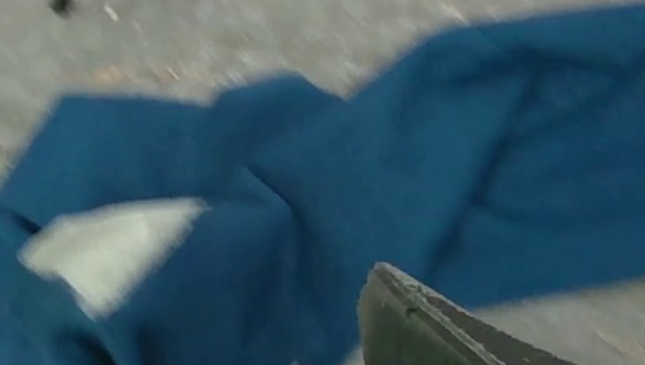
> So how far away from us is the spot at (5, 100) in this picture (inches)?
19.6 in
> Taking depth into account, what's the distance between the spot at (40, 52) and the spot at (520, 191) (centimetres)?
34.2 cm
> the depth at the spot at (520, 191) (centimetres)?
36.5 cm
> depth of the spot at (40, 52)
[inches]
20.1 in
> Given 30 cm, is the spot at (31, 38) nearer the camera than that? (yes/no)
no
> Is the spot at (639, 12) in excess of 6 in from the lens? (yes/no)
yes
